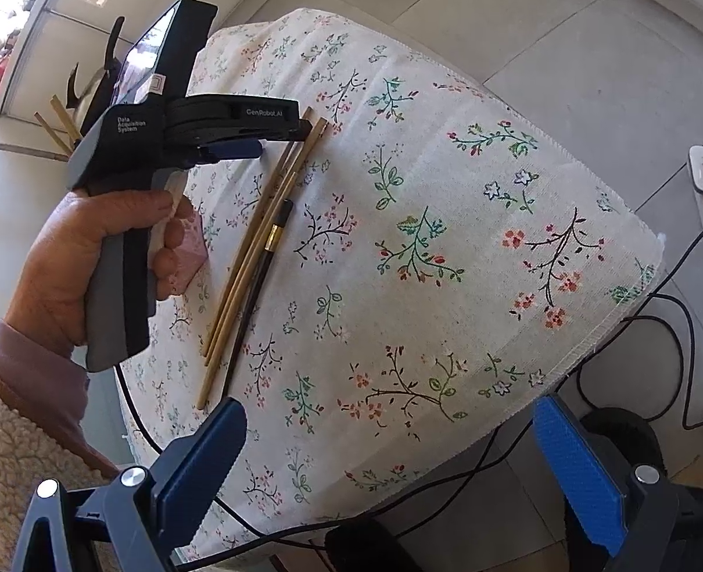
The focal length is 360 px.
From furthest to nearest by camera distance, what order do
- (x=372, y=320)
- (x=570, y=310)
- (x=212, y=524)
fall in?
(x=212, y=524)
(x=372, y=320)
(x=570, y=310)

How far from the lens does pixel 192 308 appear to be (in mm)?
348

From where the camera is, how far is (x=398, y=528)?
451mm

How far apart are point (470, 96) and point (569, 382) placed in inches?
13.16

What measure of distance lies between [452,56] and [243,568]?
79.0 cm

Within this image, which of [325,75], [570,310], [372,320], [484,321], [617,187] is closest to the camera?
[570,310]

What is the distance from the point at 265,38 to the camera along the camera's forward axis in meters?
0.359

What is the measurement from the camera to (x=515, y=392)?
162 mm

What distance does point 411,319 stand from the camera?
19.7cm

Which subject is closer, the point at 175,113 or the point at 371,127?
the point at 175,113

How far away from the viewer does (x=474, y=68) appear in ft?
1.553

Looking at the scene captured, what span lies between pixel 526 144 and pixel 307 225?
0.158 metres

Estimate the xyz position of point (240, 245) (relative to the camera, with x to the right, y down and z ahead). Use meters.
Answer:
(-0.094, -0.034, 0.292)

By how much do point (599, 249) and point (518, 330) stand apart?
0.188 ft

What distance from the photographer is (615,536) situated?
0.151 feet

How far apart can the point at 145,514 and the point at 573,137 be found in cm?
52.4

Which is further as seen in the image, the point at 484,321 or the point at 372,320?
the point at 372,320

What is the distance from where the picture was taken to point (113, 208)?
14.9cm

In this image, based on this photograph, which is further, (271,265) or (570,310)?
(271,265)

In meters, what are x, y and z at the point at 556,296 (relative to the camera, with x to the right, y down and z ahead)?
(0.097, 0.004, 0.149)

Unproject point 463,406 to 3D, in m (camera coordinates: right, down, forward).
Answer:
(0.057, 0.062, 0.171)

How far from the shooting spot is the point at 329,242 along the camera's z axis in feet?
0.797
